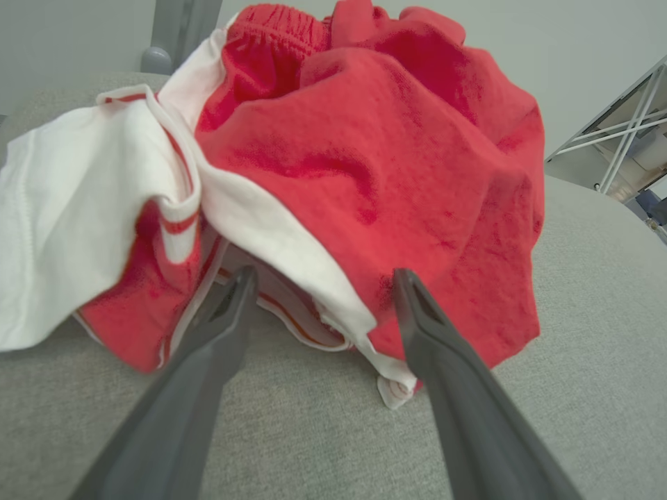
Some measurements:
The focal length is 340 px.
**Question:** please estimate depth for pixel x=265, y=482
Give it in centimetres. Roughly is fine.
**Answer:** approximately 12cm

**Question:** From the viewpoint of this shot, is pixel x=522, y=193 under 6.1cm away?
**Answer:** no

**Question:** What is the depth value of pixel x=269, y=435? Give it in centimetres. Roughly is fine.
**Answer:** approximately 13cm

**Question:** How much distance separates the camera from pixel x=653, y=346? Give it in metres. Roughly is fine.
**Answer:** approximately 0.33m

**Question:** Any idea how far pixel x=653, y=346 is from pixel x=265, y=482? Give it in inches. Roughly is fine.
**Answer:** approximately 16in

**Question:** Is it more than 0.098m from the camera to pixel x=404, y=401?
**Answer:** yes

